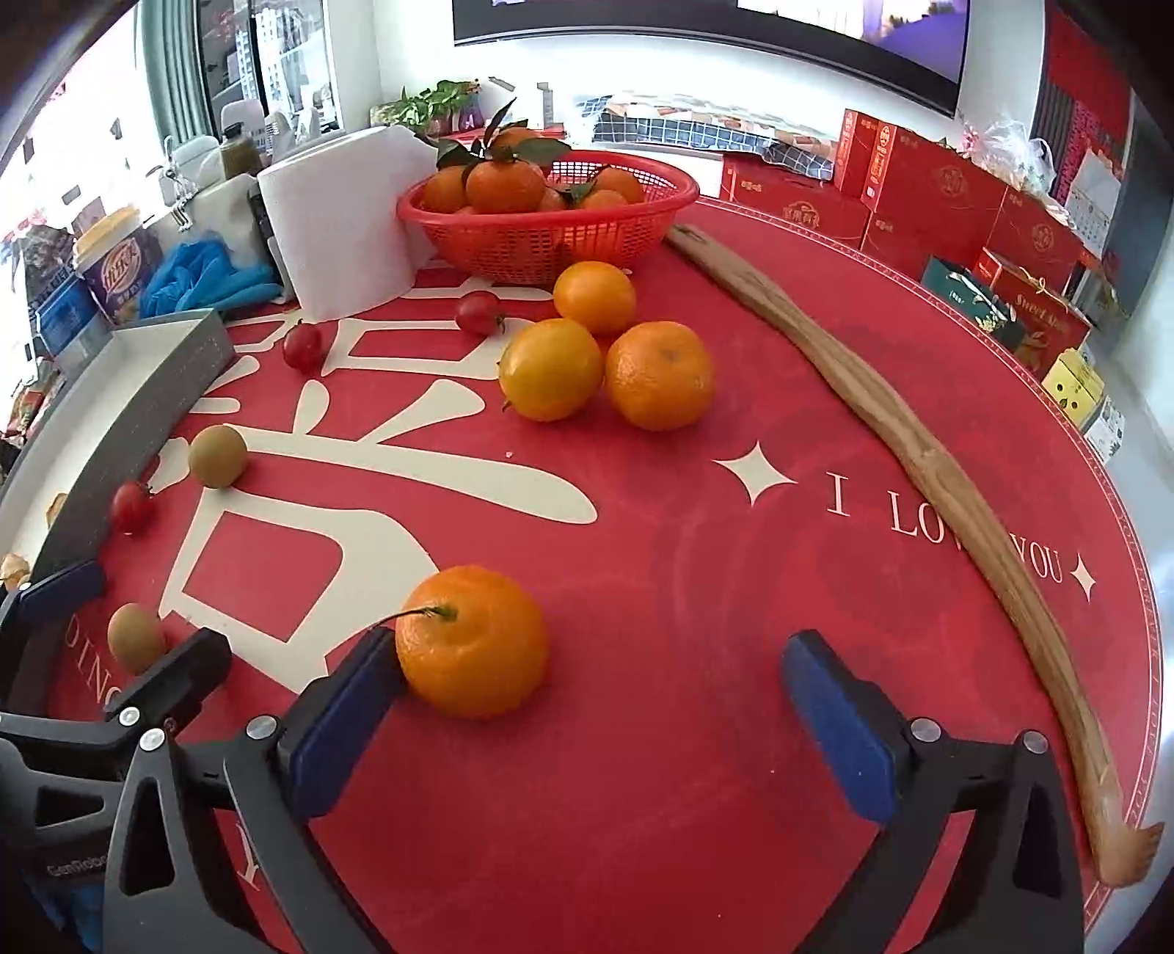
Operator: If the robot collected items in top-down order as shown in the photo, which of the orange @ 658,379 or the paper towel roll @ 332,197 would be collected earlier?
Robot: the paper towel roll
Operator: If the orange @ 658,379 and the small red round fruit @ 478,310 were packed into a tray keeping their left-to-right order from the photo, which end would the small red round fruit @ 478,310 go in, left or right?
Robot: left
Operator: Copying the photo's arrangement of the orange @ 658,379 and the paper towel roll onto a shelf, which side would the orange @ 658,379 occupy, right or left?
Robot: right
Operator: If the image is split into two equal columns numbered 0 and 1 from the left, which holds the paper towel roll, column 0 or column 1?
Robot: column 0
Operator: Suppose the picture is drawn on a screen starting at its bottom row. Which shows up first, the paper towel roll or the orange @ 658,379?
Robot: the orange
